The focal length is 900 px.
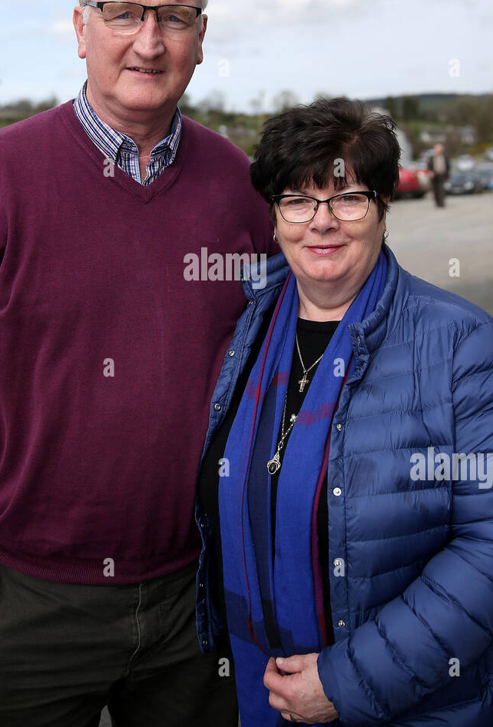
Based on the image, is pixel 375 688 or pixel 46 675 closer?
pixel 375 688

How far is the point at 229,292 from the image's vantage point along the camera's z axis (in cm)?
234

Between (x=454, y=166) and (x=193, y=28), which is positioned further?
(x=454, y=166)

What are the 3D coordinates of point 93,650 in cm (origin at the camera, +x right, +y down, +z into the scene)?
(-39, 73, 235)

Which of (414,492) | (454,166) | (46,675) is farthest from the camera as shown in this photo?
(454,166)

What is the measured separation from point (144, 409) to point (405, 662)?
2.67ft

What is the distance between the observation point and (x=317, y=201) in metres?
2.16

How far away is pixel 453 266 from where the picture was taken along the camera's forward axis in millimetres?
12540

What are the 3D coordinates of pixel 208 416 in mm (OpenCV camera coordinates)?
(-95, 130, 2266)

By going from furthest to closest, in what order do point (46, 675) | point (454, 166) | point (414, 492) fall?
point (454, 166) > point (46, 675) > point (414, 492)

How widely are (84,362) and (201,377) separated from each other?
29 cm

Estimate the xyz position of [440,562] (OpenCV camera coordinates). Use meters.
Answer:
(0.41, 0.43, 1.98)

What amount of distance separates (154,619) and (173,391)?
1.98 feet

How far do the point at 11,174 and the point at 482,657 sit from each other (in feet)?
5.10

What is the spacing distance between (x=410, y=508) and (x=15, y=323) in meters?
1.02

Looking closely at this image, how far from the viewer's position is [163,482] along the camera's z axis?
2.25 metres

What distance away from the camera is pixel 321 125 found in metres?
2.13

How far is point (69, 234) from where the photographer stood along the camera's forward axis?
2.17 m

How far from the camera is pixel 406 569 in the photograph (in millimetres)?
2024

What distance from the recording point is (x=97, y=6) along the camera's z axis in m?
2.20

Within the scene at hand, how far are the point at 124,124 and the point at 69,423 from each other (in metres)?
0.76

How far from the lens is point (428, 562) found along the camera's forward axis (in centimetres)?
201

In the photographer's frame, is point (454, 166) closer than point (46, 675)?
No
